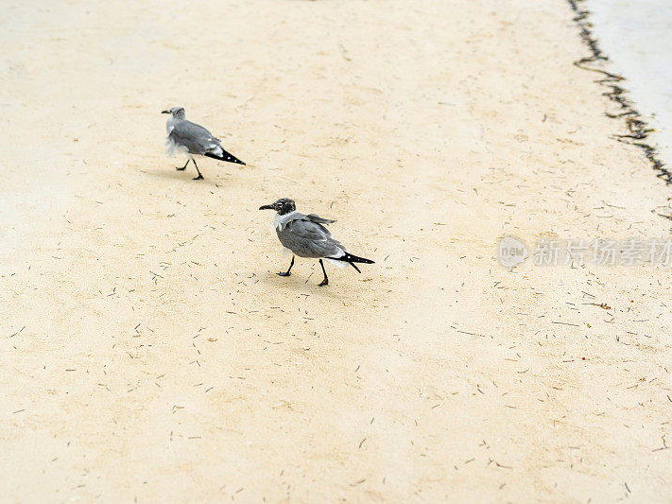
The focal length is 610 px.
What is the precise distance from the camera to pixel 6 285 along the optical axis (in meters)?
5.07

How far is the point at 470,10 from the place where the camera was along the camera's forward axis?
13455mm

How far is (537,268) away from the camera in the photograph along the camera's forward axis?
5.88 meters

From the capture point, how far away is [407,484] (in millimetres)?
3631

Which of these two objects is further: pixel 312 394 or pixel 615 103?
pixel 615 103

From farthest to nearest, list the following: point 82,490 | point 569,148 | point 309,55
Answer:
point 309,55 → point 569,148 → point 82,490

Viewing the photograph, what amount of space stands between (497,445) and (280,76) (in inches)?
296

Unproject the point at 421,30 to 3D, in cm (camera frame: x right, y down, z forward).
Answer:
(168, -438, 1219)

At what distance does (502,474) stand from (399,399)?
83cm

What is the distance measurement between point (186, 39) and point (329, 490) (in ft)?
31.3

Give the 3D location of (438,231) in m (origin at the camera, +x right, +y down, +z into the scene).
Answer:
(1.05, -0.21, 6.36)

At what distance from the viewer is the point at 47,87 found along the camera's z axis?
901 cm

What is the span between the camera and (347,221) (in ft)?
21.2

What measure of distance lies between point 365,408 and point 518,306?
1.89m

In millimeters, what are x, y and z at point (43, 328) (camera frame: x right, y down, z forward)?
(-2225, 581, 4649)

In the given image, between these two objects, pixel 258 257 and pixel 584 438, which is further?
pixel 258 257

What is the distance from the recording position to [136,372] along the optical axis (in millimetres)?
4312

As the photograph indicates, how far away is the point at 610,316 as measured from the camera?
17.2 ft

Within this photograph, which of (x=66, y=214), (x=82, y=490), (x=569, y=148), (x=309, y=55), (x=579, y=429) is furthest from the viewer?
(x=309, y=55)

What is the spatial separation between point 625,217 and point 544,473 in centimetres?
401

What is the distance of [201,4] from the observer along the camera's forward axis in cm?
1270

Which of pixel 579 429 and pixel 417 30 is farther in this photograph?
pixel 417 30

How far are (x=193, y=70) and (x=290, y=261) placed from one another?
546cm
